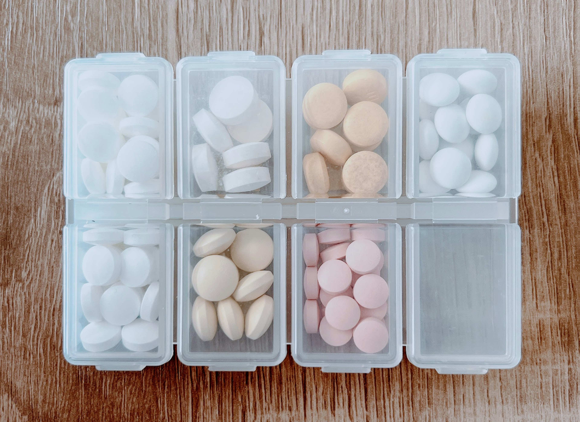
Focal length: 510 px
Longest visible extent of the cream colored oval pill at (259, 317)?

Around 1.2 cm.

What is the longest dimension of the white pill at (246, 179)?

Around 1.1 cm.

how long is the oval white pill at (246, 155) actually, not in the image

Around 1.1 cm.

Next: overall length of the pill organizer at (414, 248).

Around 11.7 cm.

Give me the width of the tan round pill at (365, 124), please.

Around 1.2 cm.

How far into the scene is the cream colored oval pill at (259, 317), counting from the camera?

Around 12.7 cm.

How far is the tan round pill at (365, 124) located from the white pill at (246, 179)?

Around 3.2 cm.

